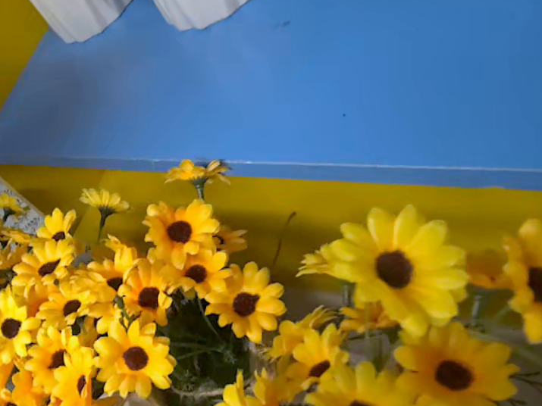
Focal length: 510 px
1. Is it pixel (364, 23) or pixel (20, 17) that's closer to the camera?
Pixel (364, 23).
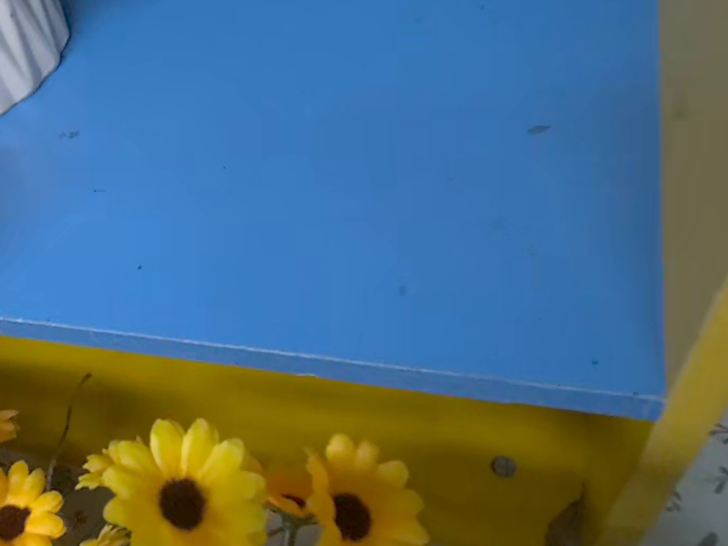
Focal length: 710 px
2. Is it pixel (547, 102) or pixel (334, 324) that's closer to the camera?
Pixel (334, 324).
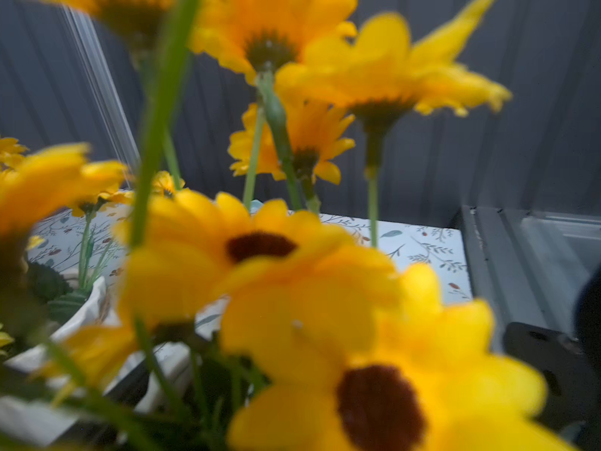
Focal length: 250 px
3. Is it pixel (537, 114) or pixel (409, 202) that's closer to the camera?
Pixel (537, 114).
